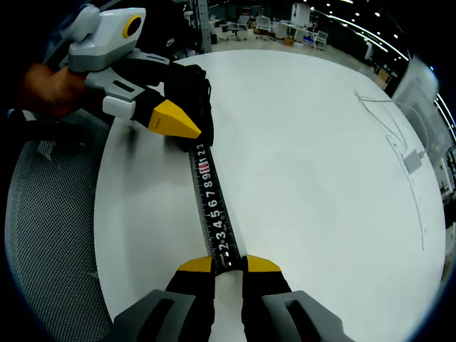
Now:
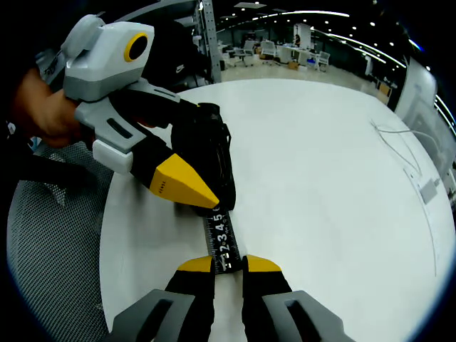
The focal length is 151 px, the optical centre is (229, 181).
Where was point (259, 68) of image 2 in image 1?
[253, 42]
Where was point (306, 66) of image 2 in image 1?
[301, 43]
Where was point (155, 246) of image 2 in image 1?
[144, 187]
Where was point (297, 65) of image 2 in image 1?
[292, 41]
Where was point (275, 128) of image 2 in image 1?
[257, 89]
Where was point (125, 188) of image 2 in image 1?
[118, 145]
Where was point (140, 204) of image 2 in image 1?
[131, 155]
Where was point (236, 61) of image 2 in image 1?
[228, 35]
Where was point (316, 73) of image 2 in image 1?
[312, 51]
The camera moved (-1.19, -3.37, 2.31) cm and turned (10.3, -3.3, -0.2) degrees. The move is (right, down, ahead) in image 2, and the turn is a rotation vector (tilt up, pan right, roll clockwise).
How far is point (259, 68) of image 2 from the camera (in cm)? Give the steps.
Match in image 1: (253, 42)
Lens distortion: too large to triangulate
Depth ≈ 245.7 cm
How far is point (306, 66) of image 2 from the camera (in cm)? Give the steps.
Match in image 1: (301, 43)
Lens distortion: too large to triangulate
Depth ≈ 239.6 cm
